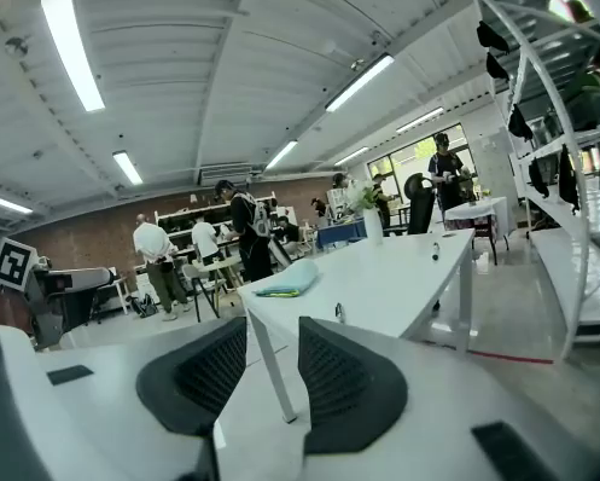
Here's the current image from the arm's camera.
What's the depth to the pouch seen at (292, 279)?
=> 0.55 m.
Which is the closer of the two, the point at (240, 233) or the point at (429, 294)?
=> The point at (429, 294).
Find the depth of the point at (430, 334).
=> 1.11 m.
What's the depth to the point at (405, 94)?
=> 2.84 m.
